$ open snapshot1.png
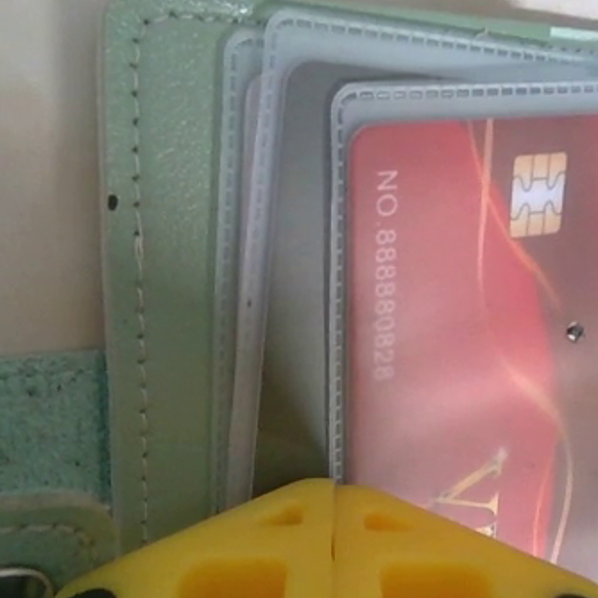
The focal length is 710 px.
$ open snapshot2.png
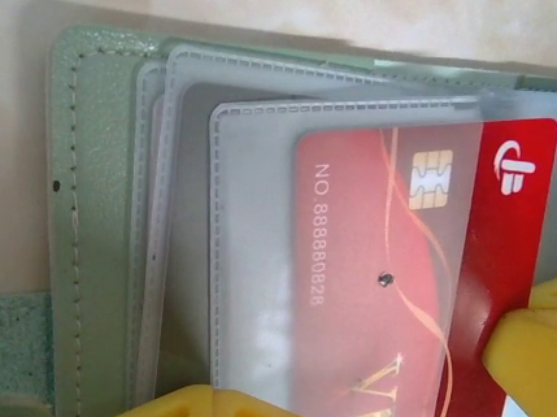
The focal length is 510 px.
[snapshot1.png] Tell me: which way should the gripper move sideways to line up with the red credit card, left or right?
right

